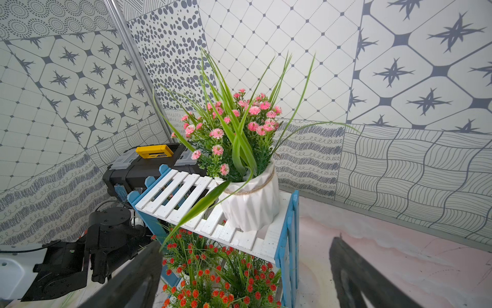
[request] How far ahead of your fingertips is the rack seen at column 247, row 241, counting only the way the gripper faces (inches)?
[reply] 3.7
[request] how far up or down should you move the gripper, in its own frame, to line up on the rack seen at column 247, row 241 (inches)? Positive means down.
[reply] 4.5
